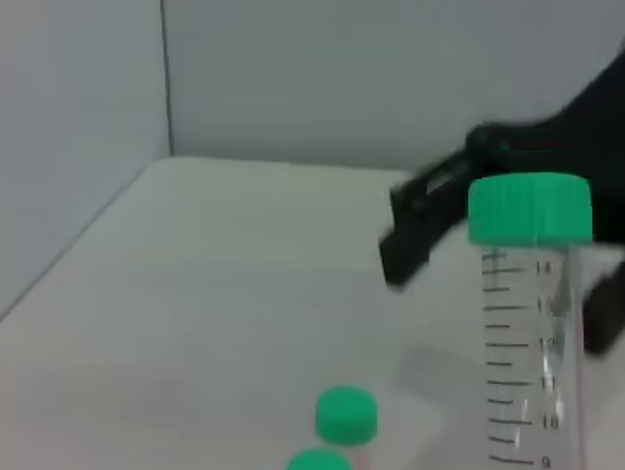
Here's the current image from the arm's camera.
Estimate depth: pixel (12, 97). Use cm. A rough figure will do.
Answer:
Around 58 cm.
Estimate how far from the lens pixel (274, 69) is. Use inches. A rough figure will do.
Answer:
Around 32 in.
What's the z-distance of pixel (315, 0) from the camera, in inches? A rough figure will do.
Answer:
Around 31 in.
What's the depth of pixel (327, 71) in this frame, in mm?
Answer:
Around 803 mm.
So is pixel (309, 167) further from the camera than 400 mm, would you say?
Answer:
Yes.
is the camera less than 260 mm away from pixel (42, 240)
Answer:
No.
